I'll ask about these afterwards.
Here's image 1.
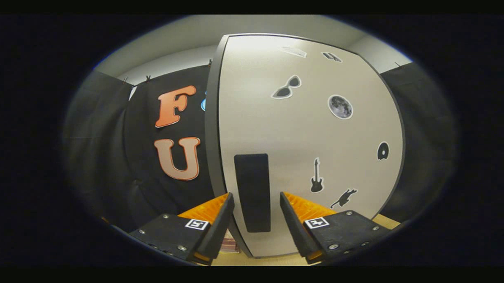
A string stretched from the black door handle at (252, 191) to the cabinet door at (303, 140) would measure 10.0 centimeters.
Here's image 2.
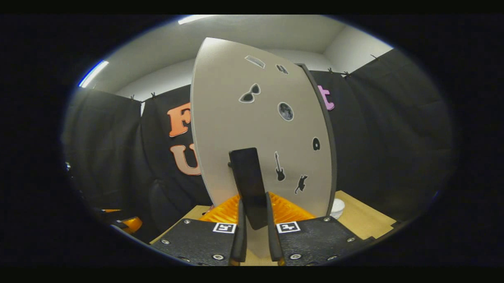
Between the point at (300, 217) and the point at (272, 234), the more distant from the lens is the point at (300, 217).
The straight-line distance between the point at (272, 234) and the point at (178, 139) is 99.7 centimeters.
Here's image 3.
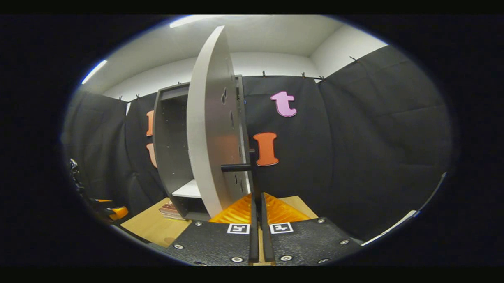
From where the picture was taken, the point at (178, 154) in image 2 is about 84.7 centimeters away.
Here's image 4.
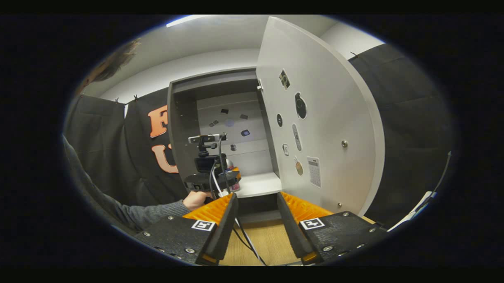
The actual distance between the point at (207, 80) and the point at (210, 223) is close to 56.2 centimeters.
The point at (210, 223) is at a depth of 6.7 centimeters.
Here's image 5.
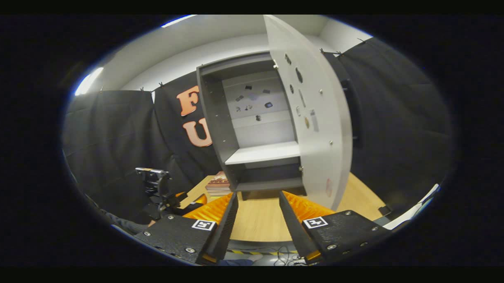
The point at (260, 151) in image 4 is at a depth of 78.9 centimeters.
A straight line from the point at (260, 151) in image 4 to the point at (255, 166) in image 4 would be 11.5 centimeters long.
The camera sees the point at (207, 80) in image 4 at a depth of 45.3 centimeters.
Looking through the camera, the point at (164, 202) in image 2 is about 78.3 centimeters away.
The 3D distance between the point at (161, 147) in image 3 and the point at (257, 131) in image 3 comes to 72.7 centimeters.
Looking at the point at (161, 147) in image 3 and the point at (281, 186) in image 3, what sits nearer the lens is the point at (161, 147) in image 3.
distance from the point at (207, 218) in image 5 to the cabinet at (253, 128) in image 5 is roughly 79.5 centimeters
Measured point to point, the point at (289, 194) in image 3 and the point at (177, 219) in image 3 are 96.6 centimeters apart.
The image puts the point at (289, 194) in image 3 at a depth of 98.3 centimeters.
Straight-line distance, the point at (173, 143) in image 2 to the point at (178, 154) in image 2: 10.9 centimeters.
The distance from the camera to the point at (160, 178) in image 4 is 82.5 centimeters.
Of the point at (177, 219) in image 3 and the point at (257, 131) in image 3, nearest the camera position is the point at (177, 219) in image 3.
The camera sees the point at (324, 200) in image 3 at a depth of 97.8 centimeters.
